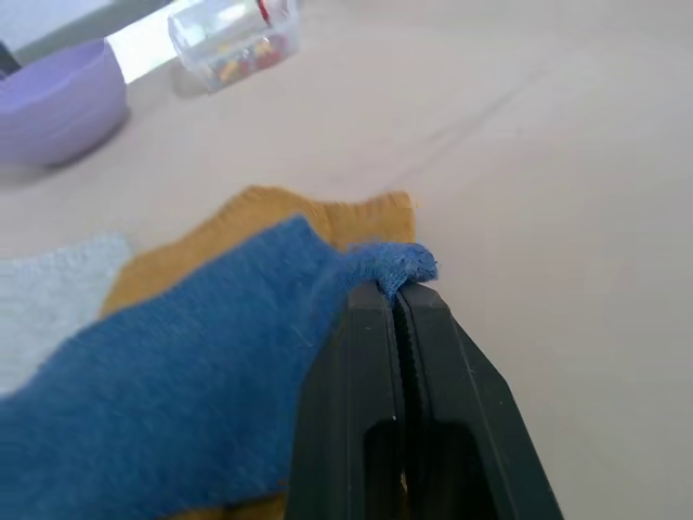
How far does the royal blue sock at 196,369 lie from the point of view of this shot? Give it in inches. 4.7 in
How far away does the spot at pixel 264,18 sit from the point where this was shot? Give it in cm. 35.3 cm
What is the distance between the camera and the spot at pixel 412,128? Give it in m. 0.215 m
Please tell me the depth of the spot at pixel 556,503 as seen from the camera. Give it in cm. 5.1 cm
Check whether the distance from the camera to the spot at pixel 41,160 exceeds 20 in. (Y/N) N
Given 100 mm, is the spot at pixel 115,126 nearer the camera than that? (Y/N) N
